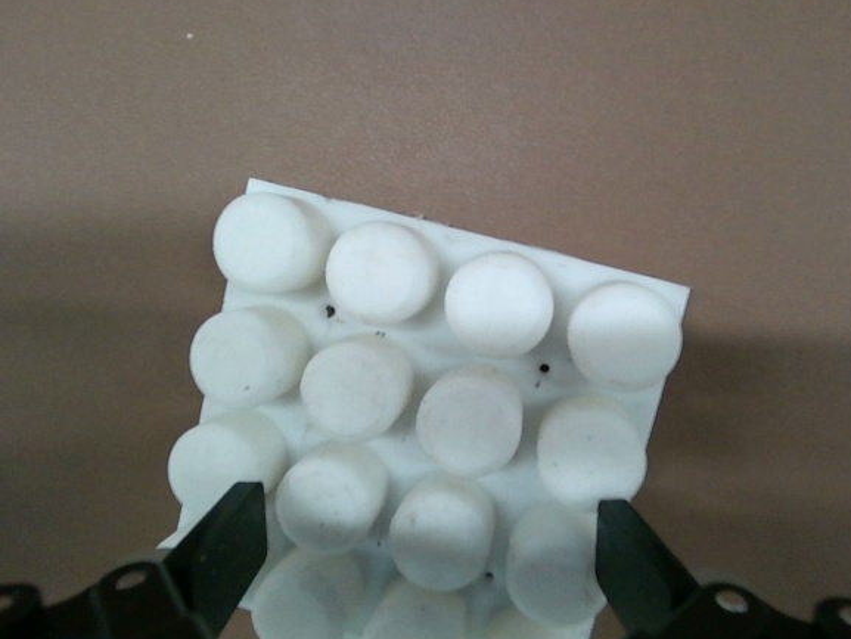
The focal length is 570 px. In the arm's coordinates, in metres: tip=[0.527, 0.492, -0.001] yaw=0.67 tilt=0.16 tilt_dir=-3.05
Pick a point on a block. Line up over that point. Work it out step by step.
Block: pixel (437, 391)
Spot straight below the gripper: (438, 497)
Error right in the image ≈ 0.003 m
Error up in the image ≈ 0.035 m
Image right, in the arm's axes = (cos(yaw), sin(yaw)) = (cos(0.67), sin(0.67)) = (0.784, 0.621)
Image up, in the arm's axes = (-sin(yaw), cos(yaw)) = (-0.621, 0.784)
Move = error right · image right + error up · image up = 0.003 · (0.784, 0.621) + 0.035 · (-0.621, 0.784) = (-0.019, 0.029) m
New position = tip + move = (0.527, 0.492) + (-0.019, 0.029) = (0.508, 0.521) m
Length of the move = √((-0.019)² + 0.029²) = 0.035 m
Lined up already (within 0.02 m)? 0.035 ≥ 0.02, so no
